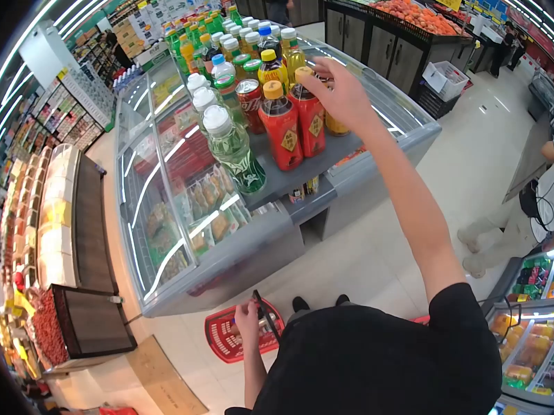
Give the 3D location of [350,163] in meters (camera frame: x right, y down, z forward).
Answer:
(0.297, -0.181, 0.817)

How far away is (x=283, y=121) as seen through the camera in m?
0.34

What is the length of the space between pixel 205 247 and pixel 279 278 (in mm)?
685

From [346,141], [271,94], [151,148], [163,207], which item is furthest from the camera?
[151,148]

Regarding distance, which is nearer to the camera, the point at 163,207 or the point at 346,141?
the point at 346,141

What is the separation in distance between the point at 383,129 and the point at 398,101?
3.359ft

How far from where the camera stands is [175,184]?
1.55 metres

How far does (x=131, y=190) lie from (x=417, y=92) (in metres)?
2.73

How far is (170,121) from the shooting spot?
4.903ft

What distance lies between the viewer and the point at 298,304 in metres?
1.34

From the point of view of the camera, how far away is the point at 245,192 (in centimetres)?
46.6

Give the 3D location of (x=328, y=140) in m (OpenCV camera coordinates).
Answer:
(0.119, -0.157, 0.472)

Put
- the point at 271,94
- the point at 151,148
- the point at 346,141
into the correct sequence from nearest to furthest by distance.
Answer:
the point at 271,94 → the point at 346,141 → the point at 151,148

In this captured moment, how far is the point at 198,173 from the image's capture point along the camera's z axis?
1.58 metres

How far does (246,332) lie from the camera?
1.588 feet

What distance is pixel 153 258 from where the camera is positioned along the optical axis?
36.72 inches

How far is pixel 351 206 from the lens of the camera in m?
1.39

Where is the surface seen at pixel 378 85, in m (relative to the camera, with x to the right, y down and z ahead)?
(0.583, -0.732, 1.000)

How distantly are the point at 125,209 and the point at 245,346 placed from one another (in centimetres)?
94.1

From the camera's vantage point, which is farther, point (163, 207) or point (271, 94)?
point (163, 207)

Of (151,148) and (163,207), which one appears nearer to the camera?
(163,207)

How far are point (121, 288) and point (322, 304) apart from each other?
1926 millimetres

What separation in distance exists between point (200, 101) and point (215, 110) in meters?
0.07
